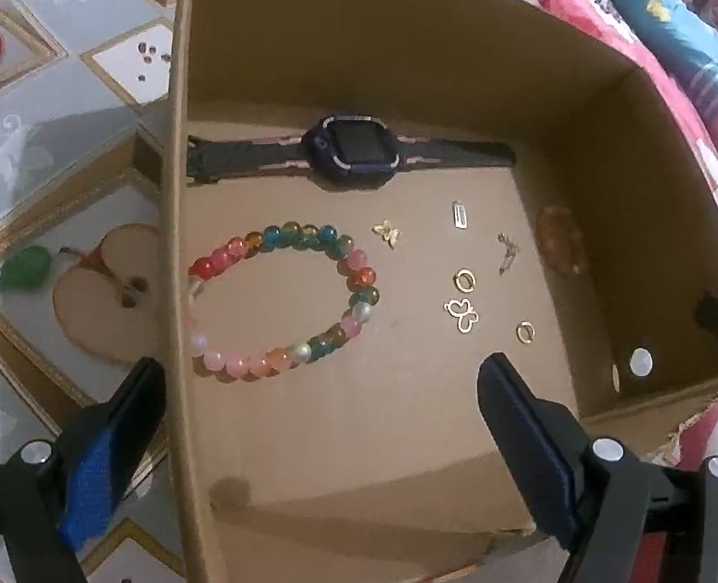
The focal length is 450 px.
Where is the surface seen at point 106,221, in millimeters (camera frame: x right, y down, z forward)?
(-119, -31, 184)

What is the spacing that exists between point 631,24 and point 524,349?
736mm

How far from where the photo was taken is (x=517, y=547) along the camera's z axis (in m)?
0.093

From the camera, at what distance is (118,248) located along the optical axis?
0.183 meters

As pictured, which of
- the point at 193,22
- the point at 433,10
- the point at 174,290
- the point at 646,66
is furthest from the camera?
the point at 646,66

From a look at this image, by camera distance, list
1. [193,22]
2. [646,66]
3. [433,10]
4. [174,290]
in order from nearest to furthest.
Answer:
[174,290] < [193,22] < [433,10] < [646,66]

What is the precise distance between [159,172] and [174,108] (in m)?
0.131

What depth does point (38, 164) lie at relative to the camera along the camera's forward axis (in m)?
0.175

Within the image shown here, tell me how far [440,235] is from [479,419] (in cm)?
10.8

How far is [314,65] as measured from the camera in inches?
8.47

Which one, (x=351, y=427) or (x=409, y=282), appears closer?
(x=351, y=427)

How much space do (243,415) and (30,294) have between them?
110 mm

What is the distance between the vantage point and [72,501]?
2.31 inches

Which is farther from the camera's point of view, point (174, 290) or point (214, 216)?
point (214, 216)

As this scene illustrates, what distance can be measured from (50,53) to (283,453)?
26.2 centimetres

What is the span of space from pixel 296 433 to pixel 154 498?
2.71 inches

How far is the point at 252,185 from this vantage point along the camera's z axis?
0.217m

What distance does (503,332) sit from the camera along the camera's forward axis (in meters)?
0.254

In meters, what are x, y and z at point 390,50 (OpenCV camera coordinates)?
(0.019, -0.129, 0.215)

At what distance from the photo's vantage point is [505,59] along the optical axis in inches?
9.15

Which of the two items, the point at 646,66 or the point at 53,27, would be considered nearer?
the point at 53,27

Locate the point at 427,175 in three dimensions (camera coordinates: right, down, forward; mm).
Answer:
(43, -72, 269)

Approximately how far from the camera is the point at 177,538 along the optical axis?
0.503ft
